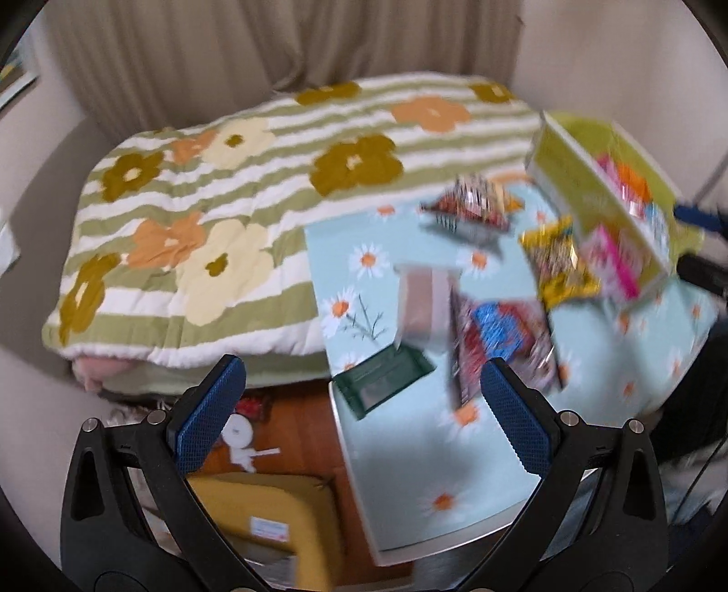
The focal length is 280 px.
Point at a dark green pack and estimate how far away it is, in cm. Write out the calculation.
Pixel: (385, 380)
Edges: (344, 400), (419, 349)
Size in the image = sqrt((419 - 344)**2 + (400 - 349)**2) = 91 px
Physical size ~ 9.5 cm
Depth = focal length * physical size / size in the image = 280 * 9.5 / 91 = 29.2 cm
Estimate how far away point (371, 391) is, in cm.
26.9
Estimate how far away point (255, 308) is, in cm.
52.0
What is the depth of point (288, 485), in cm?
54.8
